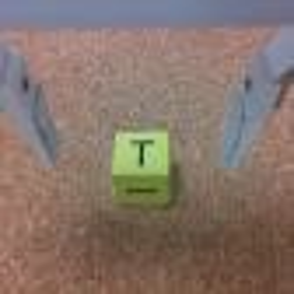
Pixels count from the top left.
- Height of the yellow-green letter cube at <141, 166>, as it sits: 3.3 centimeters
